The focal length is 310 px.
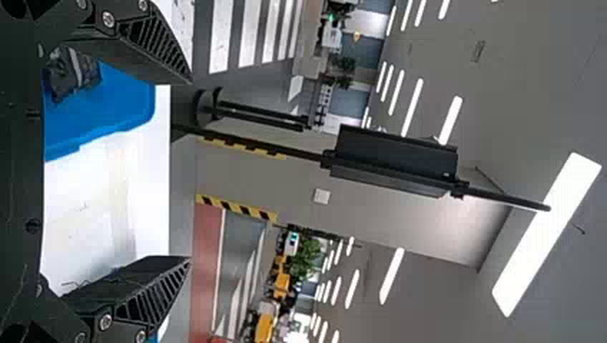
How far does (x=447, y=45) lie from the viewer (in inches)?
205.98

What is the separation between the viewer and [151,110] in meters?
0.512

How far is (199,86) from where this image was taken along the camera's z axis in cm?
253.4

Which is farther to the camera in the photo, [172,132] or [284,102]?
[284,102]

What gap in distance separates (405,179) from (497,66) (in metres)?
2.497

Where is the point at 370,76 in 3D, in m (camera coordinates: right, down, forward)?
(2.466, -3.514, 11.543)

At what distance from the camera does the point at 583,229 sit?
5.864 ft

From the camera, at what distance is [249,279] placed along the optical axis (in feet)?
23.184

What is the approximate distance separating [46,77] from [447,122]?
4631 mm

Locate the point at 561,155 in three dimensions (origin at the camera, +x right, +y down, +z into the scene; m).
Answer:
(1.780, -0.106, 2.116)

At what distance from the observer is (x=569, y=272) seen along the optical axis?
181.1 centimetres

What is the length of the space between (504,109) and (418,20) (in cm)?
589.1

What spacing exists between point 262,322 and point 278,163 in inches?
277.46

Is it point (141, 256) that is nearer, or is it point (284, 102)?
point (141, 256)

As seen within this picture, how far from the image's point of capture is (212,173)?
2803mm

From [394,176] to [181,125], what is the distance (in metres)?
1.297

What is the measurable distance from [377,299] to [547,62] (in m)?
4.541

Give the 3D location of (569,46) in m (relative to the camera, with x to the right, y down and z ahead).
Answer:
(1.992, -0.935, 2.308)

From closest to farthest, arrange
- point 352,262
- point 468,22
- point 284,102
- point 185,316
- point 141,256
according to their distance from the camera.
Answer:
point 141,256 < point 185,316 < point 468,22 < point 284,102 < point 352,262

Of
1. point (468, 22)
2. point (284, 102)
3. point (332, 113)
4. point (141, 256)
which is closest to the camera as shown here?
point (141, 256)

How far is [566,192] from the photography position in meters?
1.971

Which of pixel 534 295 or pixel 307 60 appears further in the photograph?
pixel 307 60

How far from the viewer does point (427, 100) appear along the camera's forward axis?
5.580 metres
